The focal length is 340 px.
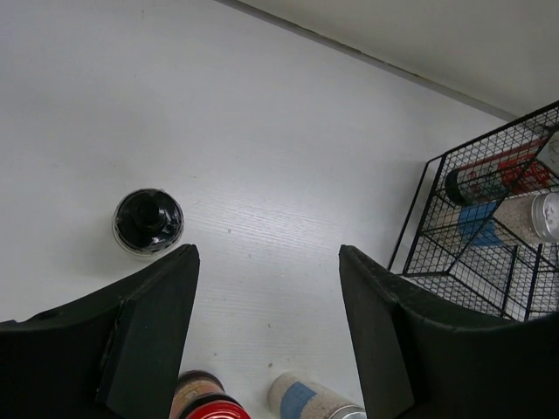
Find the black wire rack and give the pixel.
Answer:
(476, 271)

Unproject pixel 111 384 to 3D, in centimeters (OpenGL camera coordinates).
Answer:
(-3.7, -3.7, -7.3)

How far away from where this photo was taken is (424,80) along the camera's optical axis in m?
0.628

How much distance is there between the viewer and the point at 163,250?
1.011ft

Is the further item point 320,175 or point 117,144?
point 320,175

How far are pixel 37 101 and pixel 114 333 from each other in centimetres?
41.7

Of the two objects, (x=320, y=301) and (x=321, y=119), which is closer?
(x=320, y=301)

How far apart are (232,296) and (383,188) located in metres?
0.289

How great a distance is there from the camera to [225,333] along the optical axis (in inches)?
16.02

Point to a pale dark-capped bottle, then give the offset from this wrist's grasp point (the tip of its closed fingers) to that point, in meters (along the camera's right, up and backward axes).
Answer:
(148,221), offset (-0.106, 0.011, -0.135)

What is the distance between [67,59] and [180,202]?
0.704ft

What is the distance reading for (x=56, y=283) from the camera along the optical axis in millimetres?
353

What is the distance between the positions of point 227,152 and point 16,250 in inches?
10.10

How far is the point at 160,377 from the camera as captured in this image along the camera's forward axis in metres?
0.102

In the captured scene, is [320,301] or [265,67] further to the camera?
[265,67]

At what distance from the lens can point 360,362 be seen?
112mm

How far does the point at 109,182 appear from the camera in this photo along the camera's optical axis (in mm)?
392

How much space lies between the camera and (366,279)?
102 mm

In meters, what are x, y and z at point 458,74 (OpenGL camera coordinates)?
(0.330, 0.260, -0.630)
